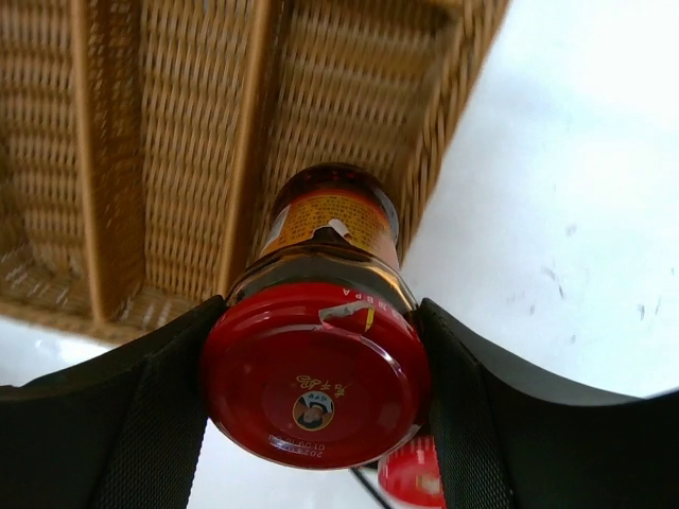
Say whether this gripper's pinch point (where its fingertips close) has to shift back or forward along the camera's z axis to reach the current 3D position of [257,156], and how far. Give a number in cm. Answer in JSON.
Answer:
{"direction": "forward", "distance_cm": 10.9}

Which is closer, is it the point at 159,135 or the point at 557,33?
the point at 557,33

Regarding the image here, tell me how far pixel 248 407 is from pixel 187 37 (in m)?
0.223

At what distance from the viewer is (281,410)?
11.3cm

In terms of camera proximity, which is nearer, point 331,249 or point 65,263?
point 331,249

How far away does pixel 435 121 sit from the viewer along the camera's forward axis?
20.5 cm

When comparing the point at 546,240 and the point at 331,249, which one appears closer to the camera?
the point at 331,249

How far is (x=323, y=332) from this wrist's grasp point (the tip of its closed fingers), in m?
0.052

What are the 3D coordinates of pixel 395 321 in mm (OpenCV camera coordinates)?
(14, 15, 102)

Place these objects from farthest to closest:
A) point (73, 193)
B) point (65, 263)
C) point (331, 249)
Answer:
1. point (65, 263)
2. point (73, 193)
3. point (331, 249)

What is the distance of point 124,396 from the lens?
80mm

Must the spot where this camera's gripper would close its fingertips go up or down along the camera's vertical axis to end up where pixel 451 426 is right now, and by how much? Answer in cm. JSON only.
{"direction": "down", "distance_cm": 2.6}

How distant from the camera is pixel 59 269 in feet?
1.116

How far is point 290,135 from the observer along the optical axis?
10.44 inches

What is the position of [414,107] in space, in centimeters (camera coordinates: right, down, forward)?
(4.4, -9.1, 24.7)

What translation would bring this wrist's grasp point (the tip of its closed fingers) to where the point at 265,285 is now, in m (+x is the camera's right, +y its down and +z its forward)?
(-0.013, -0.010, -0.040)

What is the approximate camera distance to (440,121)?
0.666 ft

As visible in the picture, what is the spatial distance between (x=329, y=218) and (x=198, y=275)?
0.221 meters

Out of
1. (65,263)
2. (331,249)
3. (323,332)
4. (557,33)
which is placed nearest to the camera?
(323,332)

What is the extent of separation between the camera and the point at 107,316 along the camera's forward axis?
0.304 m

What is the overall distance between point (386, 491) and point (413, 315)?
18.4cm

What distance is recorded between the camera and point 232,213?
0.792 ft

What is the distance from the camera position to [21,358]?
1.372 ft

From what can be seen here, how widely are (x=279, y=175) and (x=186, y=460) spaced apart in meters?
0.204

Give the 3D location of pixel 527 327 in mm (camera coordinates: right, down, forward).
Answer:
(158, 56, 348)

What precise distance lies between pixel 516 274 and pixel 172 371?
0.282 meters

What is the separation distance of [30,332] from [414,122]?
15.89 inches
